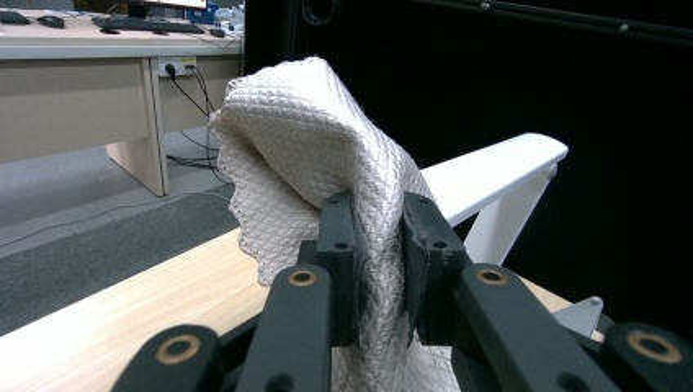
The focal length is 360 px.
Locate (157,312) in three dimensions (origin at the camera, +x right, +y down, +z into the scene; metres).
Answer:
(-0.239, 0.148, 0.447)

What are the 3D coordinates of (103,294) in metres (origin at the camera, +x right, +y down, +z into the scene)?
(-0.316, 0.128, 0.458)

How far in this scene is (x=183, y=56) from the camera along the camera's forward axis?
1503 millimetres

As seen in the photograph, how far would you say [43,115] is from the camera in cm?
122.5

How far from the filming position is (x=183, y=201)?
1740 millimetres

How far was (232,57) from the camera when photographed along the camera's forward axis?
1674 mm

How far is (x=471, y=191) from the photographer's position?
0.188 meters

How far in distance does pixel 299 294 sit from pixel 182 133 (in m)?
2.529

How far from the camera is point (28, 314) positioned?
1102mm

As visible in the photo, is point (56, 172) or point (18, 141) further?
point (56, 172)

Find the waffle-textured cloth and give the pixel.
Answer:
[317, 147]

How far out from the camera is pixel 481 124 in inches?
47.21

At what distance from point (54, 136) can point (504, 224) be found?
156.3 cm

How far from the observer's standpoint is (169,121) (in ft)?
5.266

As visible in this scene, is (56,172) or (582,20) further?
(56,172)

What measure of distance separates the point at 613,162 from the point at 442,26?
2.187ft

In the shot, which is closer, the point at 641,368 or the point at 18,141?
the point at 641,368

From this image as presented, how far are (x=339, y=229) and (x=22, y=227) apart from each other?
1.864 meters
